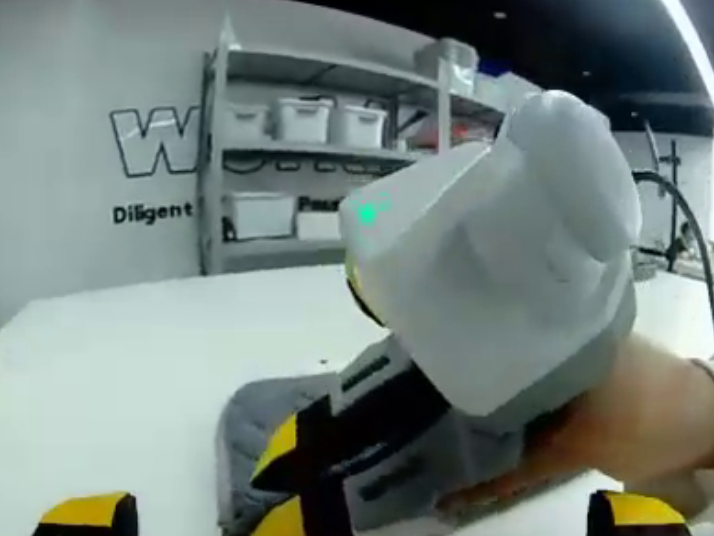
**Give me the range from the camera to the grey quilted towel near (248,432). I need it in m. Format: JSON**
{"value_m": 0.231}

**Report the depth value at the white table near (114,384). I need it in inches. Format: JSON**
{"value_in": 13.1}

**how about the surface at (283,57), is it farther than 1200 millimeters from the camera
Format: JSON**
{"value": true}

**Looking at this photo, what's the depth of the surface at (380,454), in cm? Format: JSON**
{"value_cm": 13.6}

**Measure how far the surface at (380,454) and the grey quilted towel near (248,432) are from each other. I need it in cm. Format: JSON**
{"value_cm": 13.0}

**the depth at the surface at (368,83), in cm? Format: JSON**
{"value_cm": 262.8}

